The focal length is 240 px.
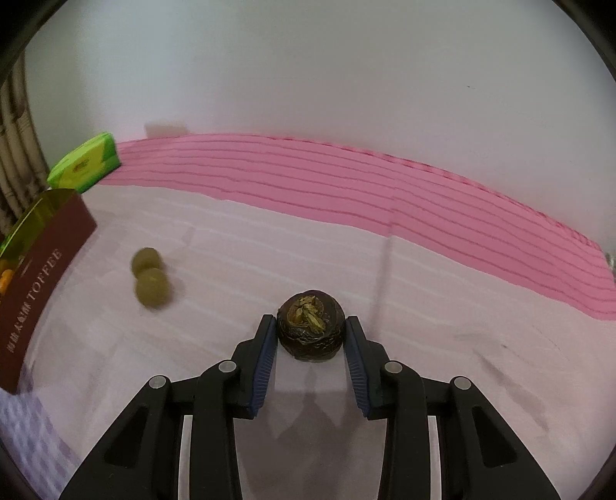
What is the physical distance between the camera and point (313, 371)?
11.3cm

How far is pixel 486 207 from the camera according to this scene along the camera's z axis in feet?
0.685

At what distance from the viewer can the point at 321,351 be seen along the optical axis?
0.105 m

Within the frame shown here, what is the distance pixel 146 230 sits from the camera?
177 mm

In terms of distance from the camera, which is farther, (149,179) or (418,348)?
(149,179)

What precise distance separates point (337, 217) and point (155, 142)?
35.9 cm

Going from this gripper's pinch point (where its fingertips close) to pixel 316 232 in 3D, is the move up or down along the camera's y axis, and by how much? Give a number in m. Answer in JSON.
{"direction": "up", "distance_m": 0.057}

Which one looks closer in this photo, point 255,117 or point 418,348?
point 418,348

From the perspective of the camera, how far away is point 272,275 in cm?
15.1

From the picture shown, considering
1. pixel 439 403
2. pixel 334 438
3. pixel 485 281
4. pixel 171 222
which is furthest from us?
pixel 171 222

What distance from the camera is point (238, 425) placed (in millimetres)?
93

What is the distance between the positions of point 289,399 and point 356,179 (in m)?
0.202

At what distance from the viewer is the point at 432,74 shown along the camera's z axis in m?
0.174

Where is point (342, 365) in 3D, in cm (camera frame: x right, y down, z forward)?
(1.8, 5.5, 11.5)

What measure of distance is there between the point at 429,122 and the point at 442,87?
0.162 ft

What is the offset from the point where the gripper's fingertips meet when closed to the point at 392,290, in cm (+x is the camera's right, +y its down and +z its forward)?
(5.3, -1.7, 1.6)

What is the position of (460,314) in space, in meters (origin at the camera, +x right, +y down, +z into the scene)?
(0.103, 0.036, 0.134)

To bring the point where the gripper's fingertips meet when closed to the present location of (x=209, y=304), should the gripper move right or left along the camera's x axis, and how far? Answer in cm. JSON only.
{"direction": "left", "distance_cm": 6.2}

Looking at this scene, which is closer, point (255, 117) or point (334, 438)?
point (334, 438)

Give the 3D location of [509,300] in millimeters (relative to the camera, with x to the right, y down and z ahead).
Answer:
(164, 32, 139)

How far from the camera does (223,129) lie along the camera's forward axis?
0.301 m

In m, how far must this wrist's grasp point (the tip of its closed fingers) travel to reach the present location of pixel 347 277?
0.042

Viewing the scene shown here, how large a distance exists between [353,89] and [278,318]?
0.259 meters

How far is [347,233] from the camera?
17.6 centimetres

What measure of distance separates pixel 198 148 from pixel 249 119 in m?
0.082

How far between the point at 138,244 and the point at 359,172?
22.5cm

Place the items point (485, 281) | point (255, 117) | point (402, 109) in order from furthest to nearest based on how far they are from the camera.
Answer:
point (255, 117) > point (402, 109) > point (485, 281)
